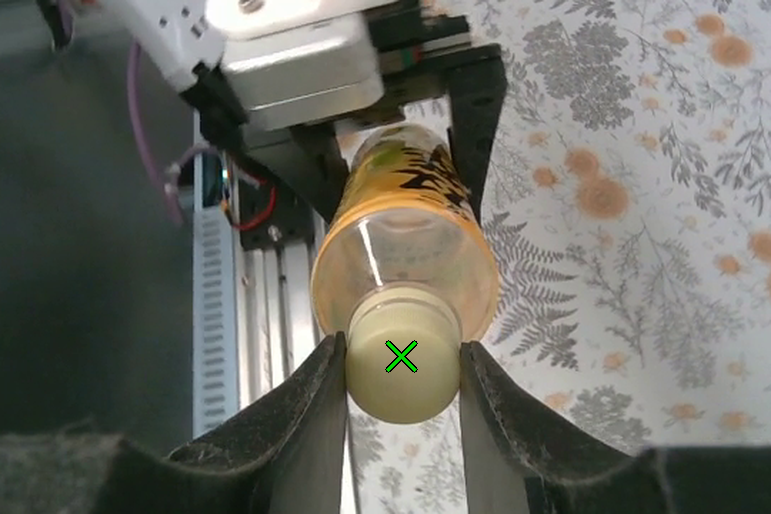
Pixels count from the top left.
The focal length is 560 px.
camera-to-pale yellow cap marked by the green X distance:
0.141 metres.
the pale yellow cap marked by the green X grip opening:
0.028 metres.
